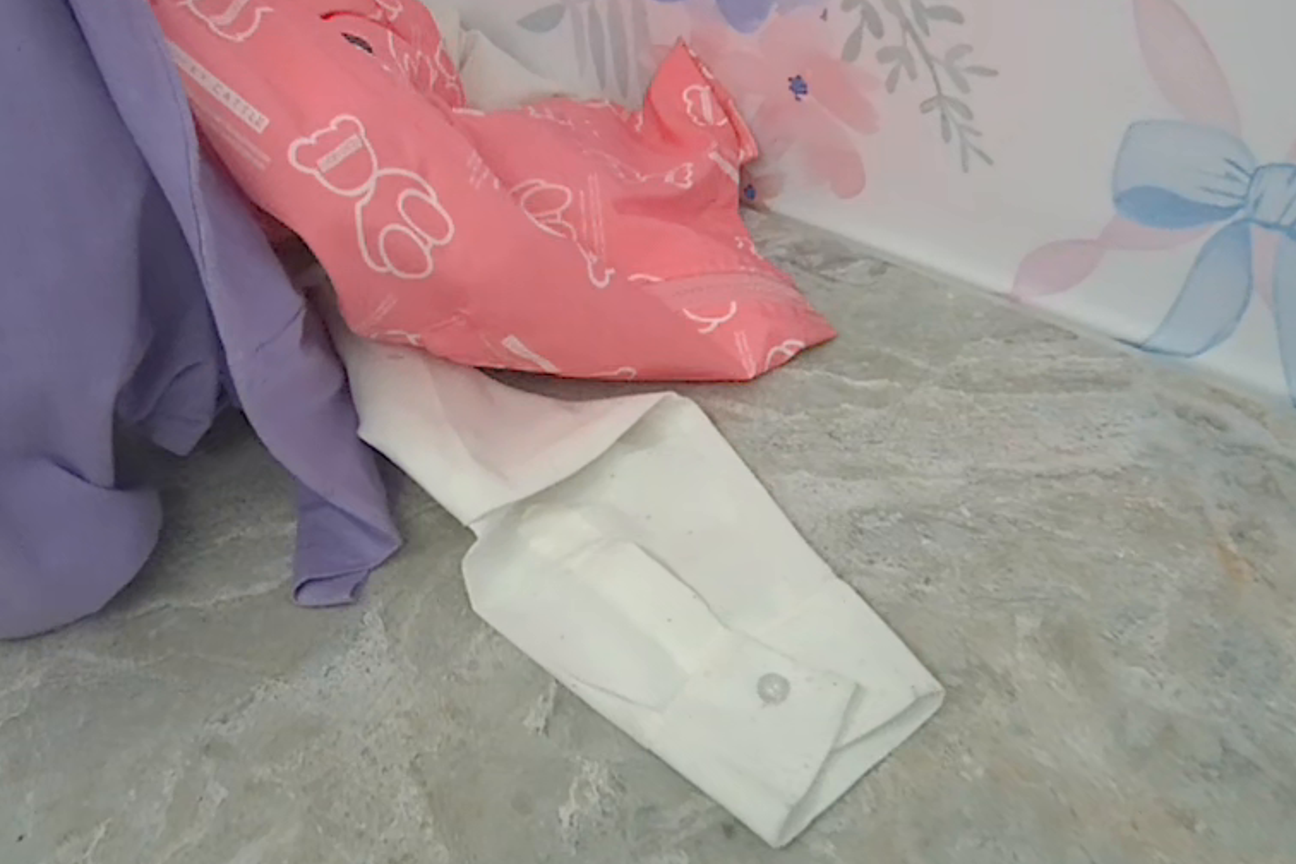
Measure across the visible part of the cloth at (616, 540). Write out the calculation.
Real size ≈ 12.3 cm
Opposite edges: (507, 636), (725, 446)
Size in the image = √((725 − 507)² + (636 − 446)²) = 289 px
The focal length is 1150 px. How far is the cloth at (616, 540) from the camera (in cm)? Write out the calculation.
Depth = focal length × real size ÷ size in the image = 1150 × 12.3 ÷ 289 = 48.9 cm
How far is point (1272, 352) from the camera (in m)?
0.55
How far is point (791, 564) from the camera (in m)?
0.46
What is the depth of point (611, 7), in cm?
68.7
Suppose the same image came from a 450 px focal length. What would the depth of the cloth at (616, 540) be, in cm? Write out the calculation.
Depth = focal length × real size ÷ size in the image = 450 × 12.3 ÷ 289 = 19.2 cm
